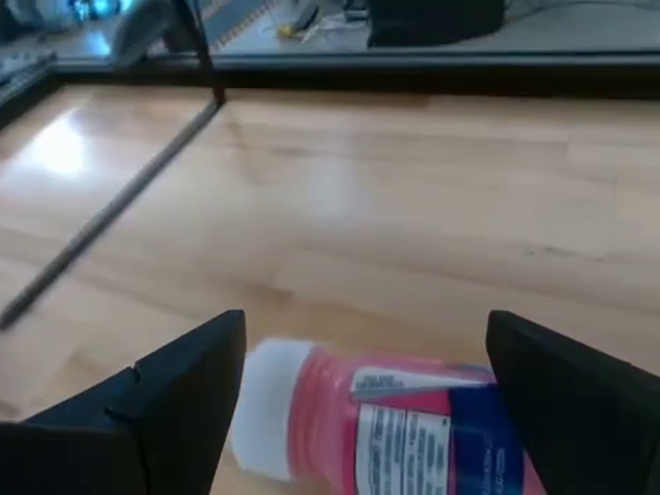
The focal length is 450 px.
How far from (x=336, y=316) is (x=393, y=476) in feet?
0.248

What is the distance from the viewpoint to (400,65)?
0.275 metres

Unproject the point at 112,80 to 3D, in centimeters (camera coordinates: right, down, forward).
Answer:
(-19.8, -15.1, 40.4)

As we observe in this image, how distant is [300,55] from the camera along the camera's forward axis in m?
0.318

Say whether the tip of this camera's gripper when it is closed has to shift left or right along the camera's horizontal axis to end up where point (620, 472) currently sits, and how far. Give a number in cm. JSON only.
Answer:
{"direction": "right", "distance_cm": 3.3}

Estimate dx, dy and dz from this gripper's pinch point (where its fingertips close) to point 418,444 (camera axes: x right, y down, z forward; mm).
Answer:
(11, 28, -3)

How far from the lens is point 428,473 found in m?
0.104

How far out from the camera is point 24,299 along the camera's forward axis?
0.226m

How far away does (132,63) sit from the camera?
37.5 centimetres

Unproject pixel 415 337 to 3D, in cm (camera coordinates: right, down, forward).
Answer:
(3.1, 3.3, 16.2)

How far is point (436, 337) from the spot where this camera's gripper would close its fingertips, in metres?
0.060

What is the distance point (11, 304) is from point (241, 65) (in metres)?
0.216

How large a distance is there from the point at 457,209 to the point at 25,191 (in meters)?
0.283

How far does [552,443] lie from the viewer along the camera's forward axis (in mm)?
82

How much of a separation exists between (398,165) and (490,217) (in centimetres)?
5.8

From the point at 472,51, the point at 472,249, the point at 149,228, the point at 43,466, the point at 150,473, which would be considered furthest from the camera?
the point at 472,51

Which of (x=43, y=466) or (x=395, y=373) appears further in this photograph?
(x=395, y=373)

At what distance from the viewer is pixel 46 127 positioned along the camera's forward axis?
0.367 meters

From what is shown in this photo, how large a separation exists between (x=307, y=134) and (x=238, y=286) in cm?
11.4

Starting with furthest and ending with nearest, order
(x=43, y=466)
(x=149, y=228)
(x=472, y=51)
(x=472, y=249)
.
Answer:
(x=472, y=51), (x=149, y=228), (x=472, y=249), (x=43, y=466)

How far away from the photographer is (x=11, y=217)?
283 millimetres

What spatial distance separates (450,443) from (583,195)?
0.444 feet

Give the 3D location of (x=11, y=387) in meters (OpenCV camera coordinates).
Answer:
(-0.136, 0.060, 0.189)

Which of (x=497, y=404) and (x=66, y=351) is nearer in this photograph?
(x=497, y=404)

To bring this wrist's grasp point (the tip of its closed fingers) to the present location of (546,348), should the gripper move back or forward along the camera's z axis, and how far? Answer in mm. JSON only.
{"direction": "back", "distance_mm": 26}

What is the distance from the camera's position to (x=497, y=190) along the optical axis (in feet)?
0.666
